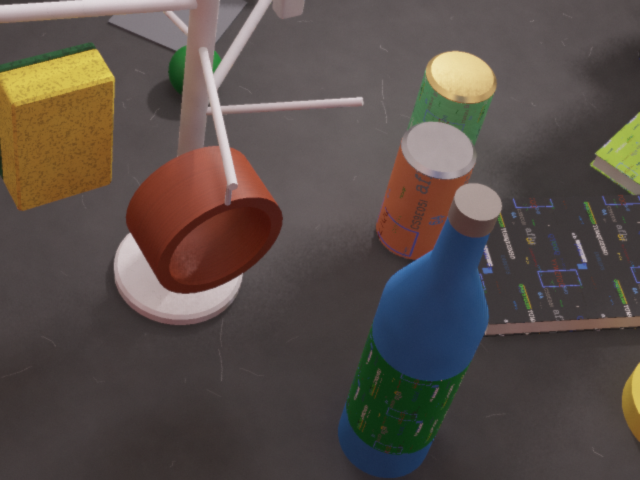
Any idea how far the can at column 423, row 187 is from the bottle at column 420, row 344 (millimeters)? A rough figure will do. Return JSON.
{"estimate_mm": 237}
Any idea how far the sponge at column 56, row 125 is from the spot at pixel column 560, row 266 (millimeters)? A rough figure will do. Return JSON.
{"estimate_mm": 513}
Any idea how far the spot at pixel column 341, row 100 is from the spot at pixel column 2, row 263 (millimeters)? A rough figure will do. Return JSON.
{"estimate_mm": 353}
